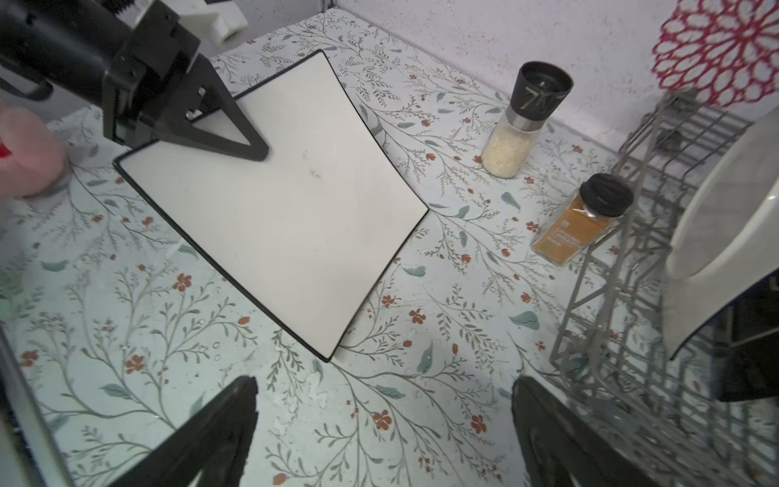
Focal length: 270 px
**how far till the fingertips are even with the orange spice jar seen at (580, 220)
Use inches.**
7.6 in in the pointing direction.

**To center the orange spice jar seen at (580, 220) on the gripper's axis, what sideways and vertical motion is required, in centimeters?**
You'd move 20.3 cm right and 2.5 cm down.

